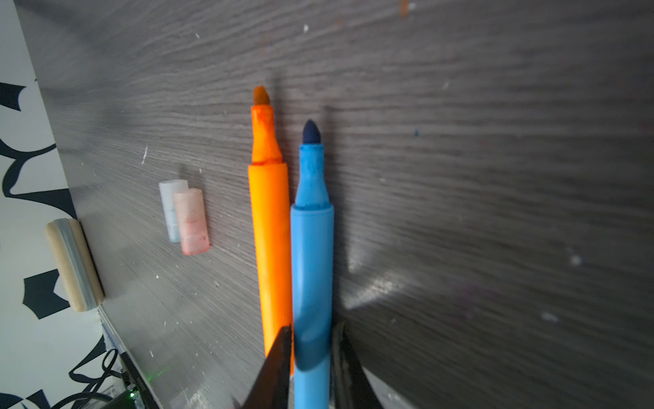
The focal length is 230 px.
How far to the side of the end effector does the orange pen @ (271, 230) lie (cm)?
left by 1.5 centimeters
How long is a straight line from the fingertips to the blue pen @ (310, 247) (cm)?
approx. 4.1 centimeters
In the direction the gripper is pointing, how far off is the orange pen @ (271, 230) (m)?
approx. 0.013 meters
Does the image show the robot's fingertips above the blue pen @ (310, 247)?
no
